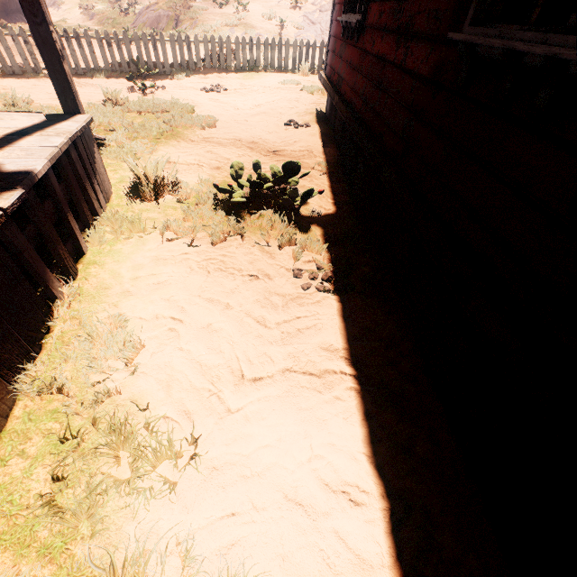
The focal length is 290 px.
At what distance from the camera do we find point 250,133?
19.2ft

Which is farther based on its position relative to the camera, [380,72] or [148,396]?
[380,72]

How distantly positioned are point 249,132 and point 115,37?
20.8 feet

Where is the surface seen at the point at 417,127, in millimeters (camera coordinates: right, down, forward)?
(972, -1209, 2168)

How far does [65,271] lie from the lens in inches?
96.1

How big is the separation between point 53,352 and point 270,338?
151 cm

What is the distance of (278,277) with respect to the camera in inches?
109

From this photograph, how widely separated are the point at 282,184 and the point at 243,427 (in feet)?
9.31

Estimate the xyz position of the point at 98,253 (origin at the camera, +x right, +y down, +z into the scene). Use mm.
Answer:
(-1837, -336, 2793)

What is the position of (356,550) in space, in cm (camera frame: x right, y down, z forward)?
(33, 126, 139)

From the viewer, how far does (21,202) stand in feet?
5.97

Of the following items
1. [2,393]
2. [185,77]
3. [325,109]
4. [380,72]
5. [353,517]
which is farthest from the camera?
[185,77]

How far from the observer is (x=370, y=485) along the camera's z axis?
1580mm

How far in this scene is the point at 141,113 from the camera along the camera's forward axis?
20.4 feet

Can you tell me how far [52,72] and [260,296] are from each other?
9.80 feet

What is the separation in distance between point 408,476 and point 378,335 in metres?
0.99

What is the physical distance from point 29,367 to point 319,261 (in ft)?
7.60

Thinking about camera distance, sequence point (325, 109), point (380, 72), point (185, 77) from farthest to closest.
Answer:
point (185, 77), point (325, 109), point (380, 72)

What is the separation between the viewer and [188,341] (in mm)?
2176

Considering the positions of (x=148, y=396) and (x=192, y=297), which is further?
(x=192, y=297)

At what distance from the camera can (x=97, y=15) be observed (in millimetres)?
20719

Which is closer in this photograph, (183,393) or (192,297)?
(183,393)

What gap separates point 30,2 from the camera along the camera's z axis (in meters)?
2.48
